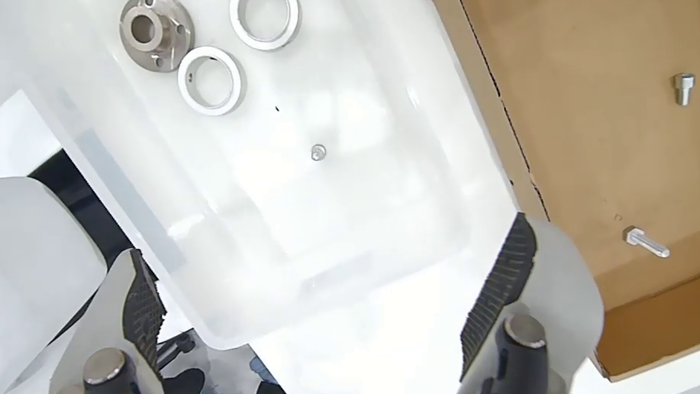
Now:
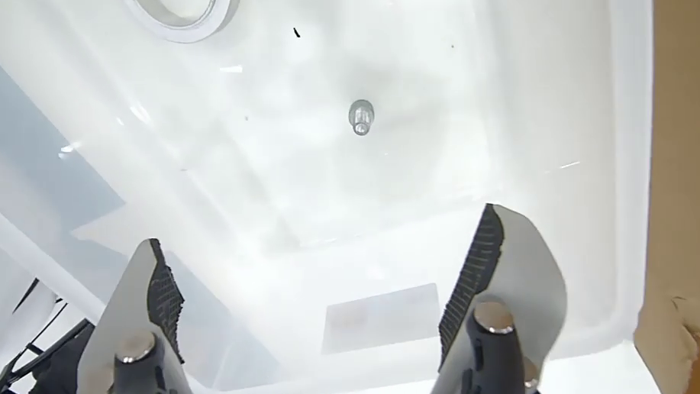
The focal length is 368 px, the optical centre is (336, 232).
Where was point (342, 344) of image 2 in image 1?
[308, 295]
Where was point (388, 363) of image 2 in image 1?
[335, 294]
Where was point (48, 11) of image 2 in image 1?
[135, 104]
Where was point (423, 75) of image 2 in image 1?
[351, 126]
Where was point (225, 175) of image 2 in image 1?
[233, 203]
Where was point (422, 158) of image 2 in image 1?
[360, 180]
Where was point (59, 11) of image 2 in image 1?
[142, 104]
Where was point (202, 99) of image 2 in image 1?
[221, 152]
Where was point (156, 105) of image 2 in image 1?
[193, 157]
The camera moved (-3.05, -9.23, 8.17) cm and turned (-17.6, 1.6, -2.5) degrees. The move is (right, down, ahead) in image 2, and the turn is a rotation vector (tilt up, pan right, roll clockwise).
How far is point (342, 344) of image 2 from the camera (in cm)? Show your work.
Match in image 1: (308, 295)
Lens distortion: small
Without the rotation = (308, 295) rotated by (17.6, -1.6, 2.5) degrees = (297, 180)
Disparity in y = 180 - 344 = -164 px
Pixels from centre = 180 - 232 = -52 px
Depth = (focal length * move down - pixels from centre * move ahead) / disparity = (368 * (-9.23) - (-52) * 8.17) / (-164) = (-3396.64 - (-424.84)) / (-164) = -2971.8 / (-164) = 18.1 cm
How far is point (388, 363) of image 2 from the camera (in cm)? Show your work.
Match in image 1: (335, 294)
Lens distortion: small
Without the rotation = (335, 294) rotated by (17.6, -1.6, 2.5) degrees = (324, 180)
Disparity in y = 180 - 363 = -183 px
Pixels from centre = 180 - 232 = -52 px
Depth = (focal length * move down - pixels from centre * move ahead) / disparity = (368 * (-9.23) - (-52) * 8.17) / (-183) = (-3396.64 - (-424.84)) / (-183) = -2971.8 / (-183) = 16.2 cm
